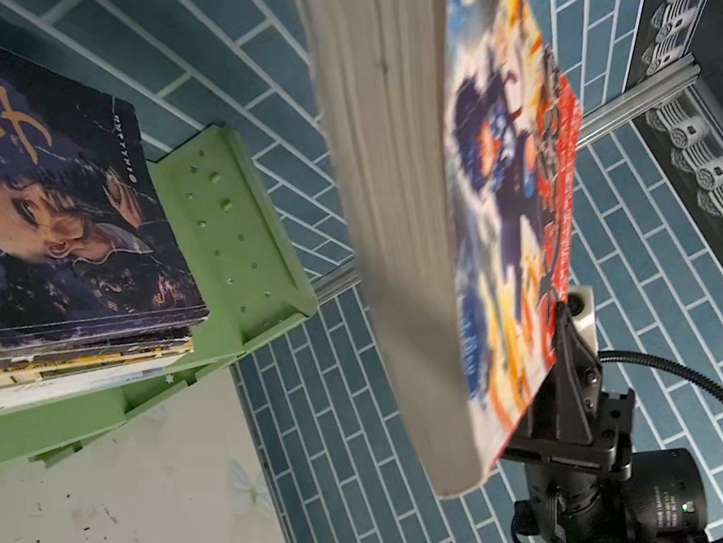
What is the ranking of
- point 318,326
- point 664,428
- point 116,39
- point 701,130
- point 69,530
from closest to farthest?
point 116,39, point 69,530, point 664,428, point 701,130, point 318,326

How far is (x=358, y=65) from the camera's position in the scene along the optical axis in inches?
4.33

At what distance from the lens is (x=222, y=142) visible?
509 millimetres

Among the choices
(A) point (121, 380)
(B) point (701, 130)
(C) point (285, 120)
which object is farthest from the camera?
(B) point (701, 130)

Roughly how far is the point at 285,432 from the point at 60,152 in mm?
724

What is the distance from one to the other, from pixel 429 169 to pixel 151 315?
0.820ft

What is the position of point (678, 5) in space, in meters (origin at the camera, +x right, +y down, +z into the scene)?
(0.425, -0.334, 0.567)

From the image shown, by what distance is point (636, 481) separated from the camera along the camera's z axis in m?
0.286

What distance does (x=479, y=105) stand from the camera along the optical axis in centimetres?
11.8

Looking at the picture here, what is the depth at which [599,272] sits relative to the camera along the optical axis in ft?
2.363

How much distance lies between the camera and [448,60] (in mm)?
101

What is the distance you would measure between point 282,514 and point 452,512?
0.328 metres

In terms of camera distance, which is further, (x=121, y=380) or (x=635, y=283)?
(x=635, y=283)

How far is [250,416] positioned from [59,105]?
752 mm

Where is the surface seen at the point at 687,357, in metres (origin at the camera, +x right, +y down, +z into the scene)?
(0.507, 0.126, 0.638)

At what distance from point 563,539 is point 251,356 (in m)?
0.781

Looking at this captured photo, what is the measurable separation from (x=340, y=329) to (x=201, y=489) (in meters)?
0.328

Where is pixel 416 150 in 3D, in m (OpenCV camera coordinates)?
(0.013, -0.025, 0.107)

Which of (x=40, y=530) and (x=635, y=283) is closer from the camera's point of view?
(x=40, y=530)

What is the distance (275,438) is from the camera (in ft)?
3.100

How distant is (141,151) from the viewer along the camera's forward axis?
36.4cm

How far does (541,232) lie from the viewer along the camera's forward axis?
0.596 feet

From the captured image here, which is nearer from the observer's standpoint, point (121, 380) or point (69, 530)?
point (121, 380)
